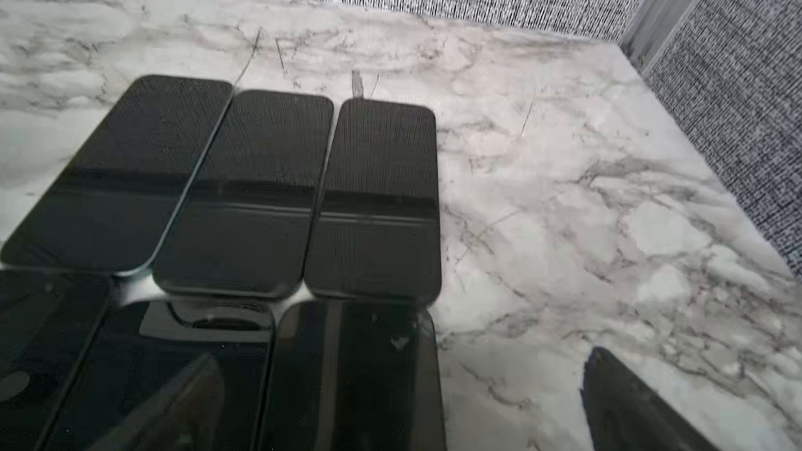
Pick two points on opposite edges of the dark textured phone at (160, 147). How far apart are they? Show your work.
Physical span ≈ 14.2 cm
Edges: (64, 268), (214, 80)
Apparent span = √((214 - 64)² + (268 - 80)²) = 241 px
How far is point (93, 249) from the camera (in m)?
0.169
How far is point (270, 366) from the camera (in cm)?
14.7
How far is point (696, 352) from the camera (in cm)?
17.9
